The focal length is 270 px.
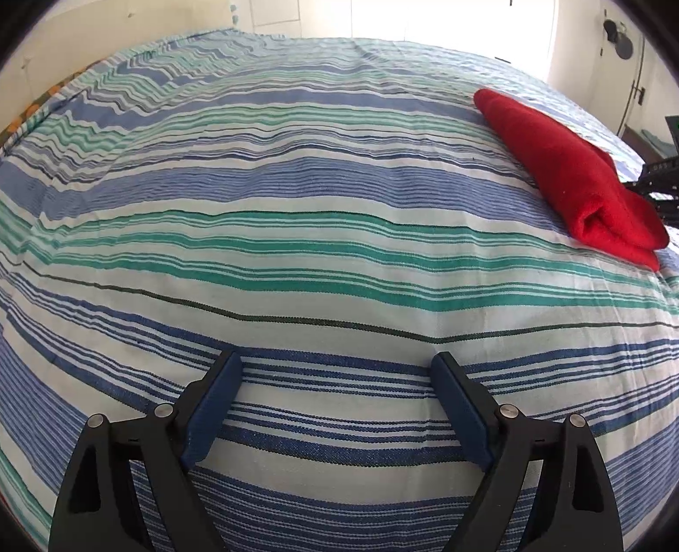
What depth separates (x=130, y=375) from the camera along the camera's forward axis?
3.58 inches

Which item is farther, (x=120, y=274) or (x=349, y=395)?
(x=120, y=274)

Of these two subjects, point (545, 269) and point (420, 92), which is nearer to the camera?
point (545, 269)

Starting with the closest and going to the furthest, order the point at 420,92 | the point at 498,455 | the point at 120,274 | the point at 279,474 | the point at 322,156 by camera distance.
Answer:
the point at 498,455
the point at 279,474
the point at 120,274
the point at 322,156
the point at 420,92

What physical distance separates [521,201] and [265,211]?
184 millimetres

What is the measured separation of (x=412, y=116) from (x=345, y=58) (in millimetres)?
483

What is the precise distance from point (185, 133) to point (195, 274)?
0.807ft

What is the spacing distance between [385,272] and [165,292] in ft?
0.377

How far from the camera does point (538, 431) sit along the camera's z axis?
0.052 m

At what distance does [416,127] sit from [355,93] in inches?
5.37

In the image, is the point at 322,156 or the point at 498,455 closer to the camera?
the point at 498,455

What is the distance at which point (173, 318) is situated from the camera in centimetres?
11.1

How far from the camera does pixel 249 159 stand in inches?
7.92

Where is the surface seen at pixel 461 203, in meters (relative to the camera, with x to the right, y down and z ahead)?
(0.082, -0.049, 0.162)

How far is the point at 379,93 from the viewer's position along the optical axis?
31.7 centimetres

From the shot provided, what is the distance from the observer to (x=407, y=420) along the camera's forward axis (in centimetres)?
8.5

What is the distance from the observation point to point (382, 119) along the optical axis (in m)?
0.251

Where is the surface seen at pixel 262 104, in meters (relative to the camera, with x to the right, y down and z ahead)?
(-0.100, -0.227, 0.292)

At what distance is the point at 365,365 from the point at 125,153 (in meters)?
0.394

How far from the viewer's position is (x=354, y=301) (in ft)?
0.381

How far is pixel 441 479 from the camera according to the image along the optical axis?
6.9 centimetres

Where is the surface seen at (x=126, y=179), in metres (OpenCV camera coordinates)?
(-0.231, -0.108, 0.209)

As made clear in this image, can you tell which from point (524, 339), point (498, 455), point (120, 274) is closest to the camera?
point (498, 455)
